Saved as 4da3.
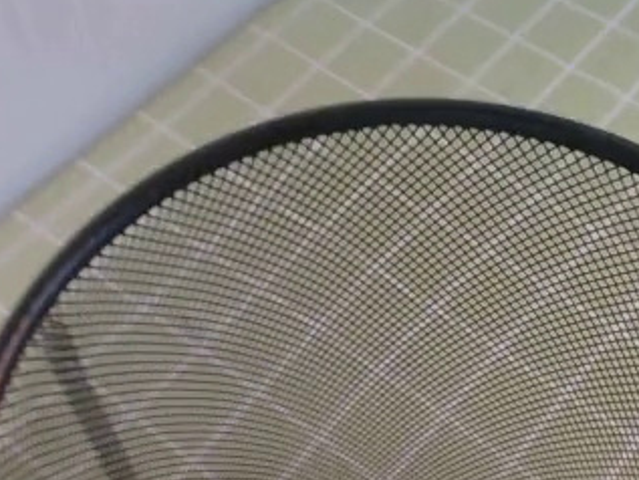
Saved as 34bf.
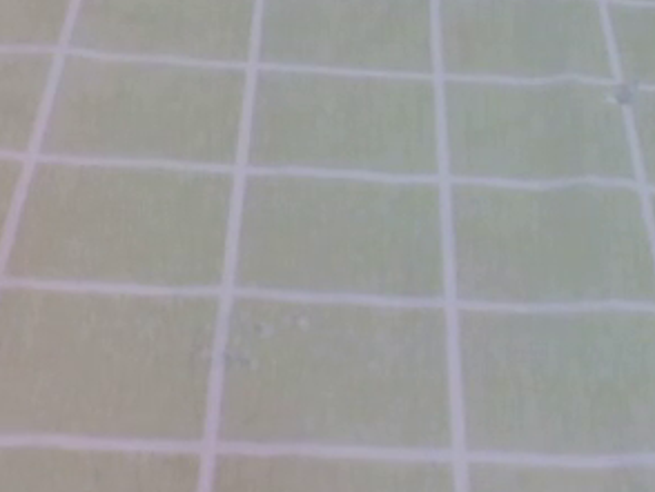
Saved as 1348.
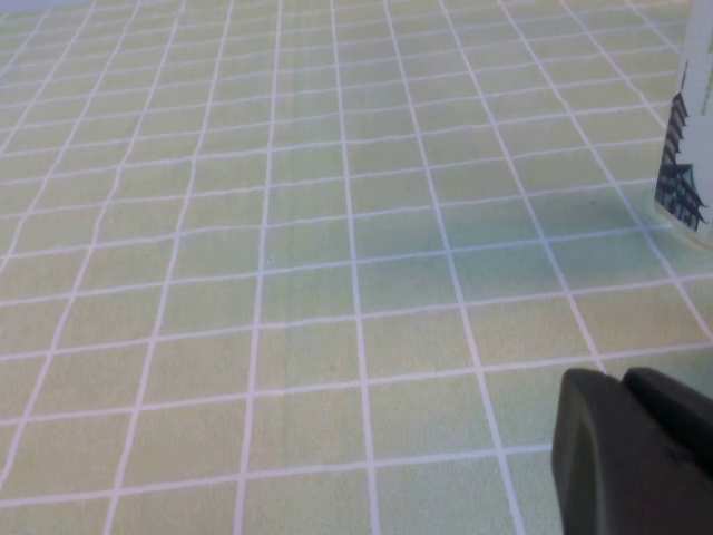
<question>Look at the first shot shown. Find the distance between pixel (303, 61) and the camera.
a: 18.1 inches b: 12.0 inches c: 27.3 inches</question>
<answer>c: 27.3 inches</answer>
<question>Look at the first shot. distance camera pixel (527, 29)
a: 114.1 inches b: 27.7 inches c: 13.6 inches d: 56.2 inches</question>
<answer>b: 27.7 inches</answer>
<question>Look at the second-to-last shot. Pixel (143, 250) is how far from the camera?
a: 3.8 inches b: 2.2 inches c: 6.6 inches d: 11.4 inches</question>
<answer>d: 11.4 inches</answer>
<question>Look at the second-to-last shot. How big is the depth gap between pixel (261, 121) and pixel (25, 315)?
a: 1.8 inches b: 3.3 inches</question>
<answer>a: 1.8 inches</answer>
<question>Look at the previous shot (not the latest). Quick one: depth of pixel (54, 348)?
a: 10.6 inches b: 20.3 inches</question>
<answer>a: 10.6 inches</answer>
